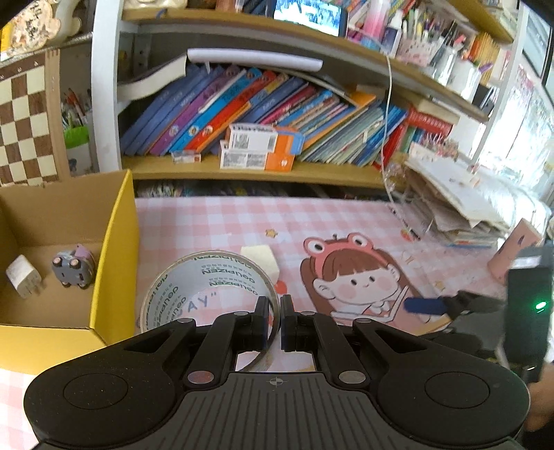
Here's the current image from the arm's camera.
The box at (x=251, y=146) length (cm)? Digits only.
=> 15.7
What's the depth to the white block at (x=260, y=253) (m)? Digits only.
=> 0.341
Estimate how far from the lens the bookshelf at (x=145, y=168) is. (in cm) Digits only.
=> 42.4
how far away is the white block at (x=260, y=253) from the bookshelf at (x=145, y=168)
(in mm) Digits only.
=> 284
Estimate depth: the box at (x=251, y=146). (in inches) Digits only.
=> 17.8
